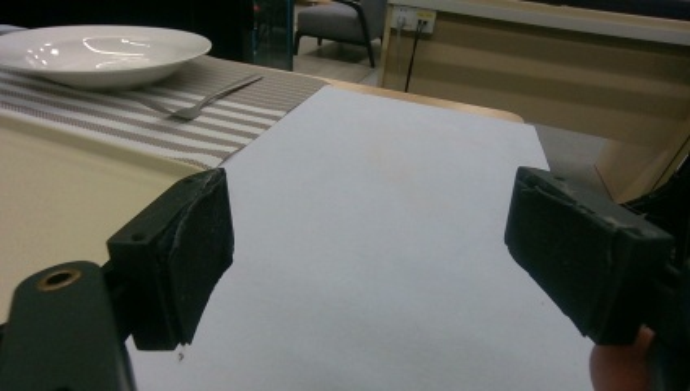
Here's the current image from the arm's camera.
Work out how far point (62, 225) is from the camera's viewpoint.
0.192 m

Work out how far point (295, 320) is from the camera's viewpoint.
0.158 m

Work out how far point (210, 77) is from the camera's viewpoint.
0.436 m

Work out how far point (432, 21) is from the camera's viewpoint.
1.356 m

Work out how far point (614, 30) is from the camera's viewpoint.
1.157 m

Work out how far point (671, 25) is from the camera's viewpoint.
1.146 m

